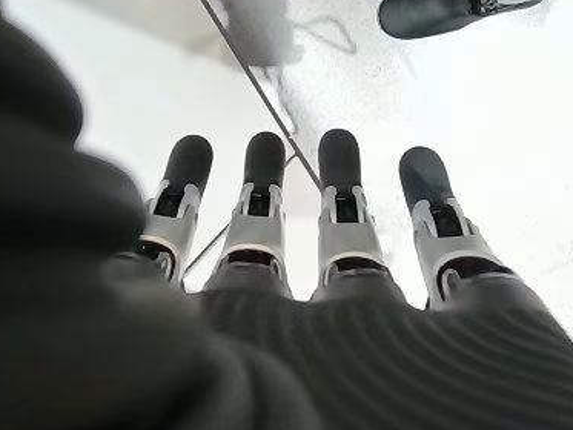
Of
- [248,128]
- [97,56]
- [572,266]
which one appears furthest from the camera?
[572,266]

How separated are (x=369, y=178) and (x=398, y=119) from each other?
0.264 feet

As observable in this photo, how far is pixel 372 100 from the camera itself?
21.17 inches

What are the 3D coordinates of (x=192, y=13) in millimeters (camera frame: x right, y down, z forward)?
(-94, -204, 436)

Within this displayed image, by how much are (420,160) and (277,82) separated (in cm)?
44.7

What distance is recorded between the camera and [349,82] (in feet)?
1.757

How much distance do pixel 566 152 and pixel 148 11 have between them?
46.4 centimetres

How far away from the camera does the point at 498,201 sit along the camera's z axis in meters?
0.544

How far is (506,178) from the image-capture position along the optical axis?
21.10 inches

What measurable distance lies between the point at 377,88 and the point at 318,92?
0.227ft

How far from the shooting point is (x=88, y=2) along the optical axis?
0.287m

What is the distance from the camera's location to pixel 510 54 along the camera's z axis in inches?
19.61

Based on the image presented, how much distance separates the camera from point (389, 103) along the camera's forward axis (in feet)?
1.757

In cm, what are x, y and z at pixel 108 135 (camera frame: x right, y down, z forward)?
(-9.8, -4.3, 24.3)

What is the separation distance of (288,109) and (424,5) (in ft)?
0.631

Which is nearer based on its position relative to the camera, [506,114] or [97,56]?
[97,56]

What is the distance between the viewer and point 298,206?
17.26 inches

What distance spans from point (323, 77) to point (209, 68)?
0.178 m

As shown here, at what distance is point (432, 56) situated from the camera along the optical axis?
0.513 m

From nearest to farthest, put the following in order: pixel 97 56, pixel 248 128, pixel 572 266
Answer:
pixel 97 56 < pixel 248 128 < pixel 572 266

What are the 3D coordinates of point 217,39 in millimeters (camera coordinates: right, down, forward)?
(-72, -183, 455)

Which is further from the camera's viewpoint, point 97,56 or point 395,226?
point 395,226

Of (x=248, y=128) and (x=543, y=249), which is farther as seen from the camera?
(x=543, y=249)
